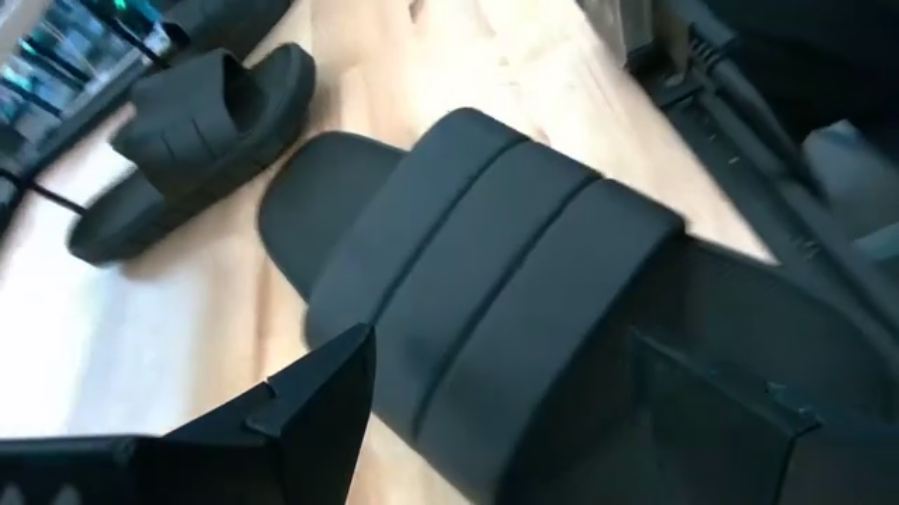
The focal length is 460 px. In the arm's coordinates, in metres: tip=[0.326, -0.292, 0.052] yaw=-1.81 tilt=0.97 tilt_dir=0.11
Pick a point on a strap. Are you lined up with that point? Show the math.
Strap: pixel (420, 349)
Where the gripper would land, going straight down: (518, 357)
Error right in the picture ≈ -0.029 m
Error up in the picture ≈ 0.005 m
Picture right, in the arm's axes = (cos(yaw), sin(yaw)) = (cos(-1.81), sin(-1.81)) = (-0.237, -0.972)
Picture up, in the arm's axes = (-sin(yaw), cos(yaw)) = (0.972, -0.237)
Move = error right × picture right + error up × picture up = -0.029 × (-0.237, -0.972) + 0.005 × (0.972, -0.237) = (0.012, 0.027) m
Target = tip + move = (0.326, -0.292) + (0.012, 0.027) = (0.338, -0.265) m
Length of the move = √(0.012² + 0.027²) = 0.030 m
Lined up (within 0.02 m)? 0.030 ≥ 0.02, so no
